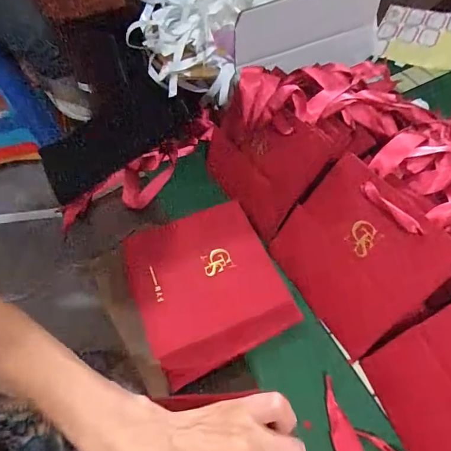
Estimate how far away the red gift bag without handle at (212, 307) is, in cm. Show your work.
Endpoints: (142, 228), (216, 369)
True span ≈ 16.4 cm
Span in pixels = √((216 − 142)² + (369 − 228)²) = 159 px
Focal length ≈ 390 px
Distance = focal length × true span ÷ span in pixels = 390 × 16.4 ÷ 159 = 40.2 cm
